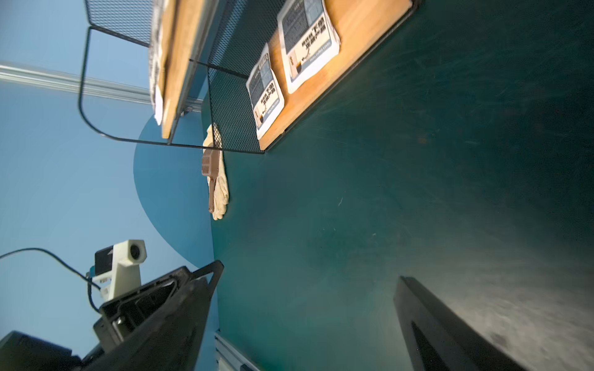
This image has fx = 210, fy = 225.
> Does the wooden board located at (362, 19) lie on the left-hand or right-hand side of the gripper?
Right
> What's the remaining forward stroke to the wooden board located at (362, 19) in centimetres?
19.9 cm
